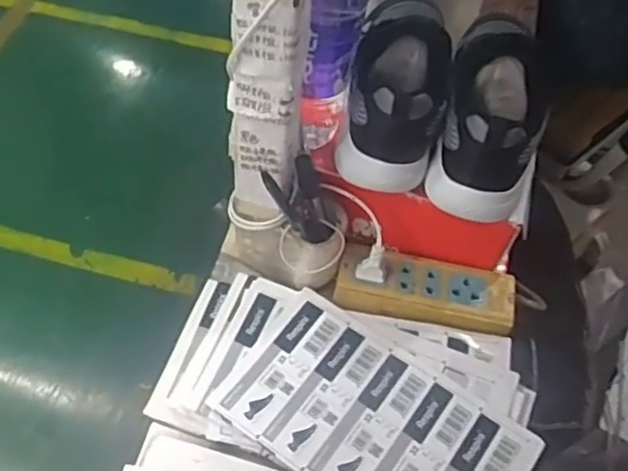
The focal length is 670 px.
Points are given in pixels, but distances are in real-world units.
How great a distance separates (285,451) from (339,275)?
0.168m

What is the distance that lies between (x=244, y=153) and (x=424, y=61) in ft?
0.552

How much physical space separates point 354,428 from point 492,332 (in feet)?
0.495

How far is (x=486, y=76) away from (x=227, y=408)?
33.6 cm

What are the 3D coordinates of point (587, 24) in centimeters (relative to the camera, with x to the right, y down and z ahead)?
(38.1, -29.4, 102.2)

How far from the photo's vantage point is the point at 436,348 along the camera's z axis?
57.9 centimetres

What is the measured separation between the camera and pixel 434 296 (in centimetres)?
59.2

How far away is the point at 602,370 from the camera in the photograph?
3.413 ft

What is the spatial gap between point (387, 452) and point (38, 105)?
1.875ft

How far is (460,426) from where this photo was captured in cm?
54.2

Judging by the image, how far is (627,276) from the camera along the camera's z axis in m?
1.572

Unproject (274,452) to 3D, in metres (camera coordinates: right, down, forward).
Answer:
(-0.032, 0.170, 0.507)

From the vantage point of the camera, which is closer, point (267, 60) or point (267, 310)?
point (267, 60)

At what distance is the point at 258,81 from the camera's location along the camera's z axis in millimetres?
458

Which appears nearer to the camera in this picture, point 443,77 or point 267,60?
point 267,60

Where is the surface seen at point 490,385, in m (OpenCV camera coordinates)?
(0.145, 0.126, 0.563)

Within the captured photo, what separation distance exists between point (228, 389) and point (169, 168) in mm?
322

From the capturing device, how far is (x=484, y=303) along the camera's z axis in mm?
589

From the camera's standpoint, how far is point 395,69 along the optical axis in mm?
567

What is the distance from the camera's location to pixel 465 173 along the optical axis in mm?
537
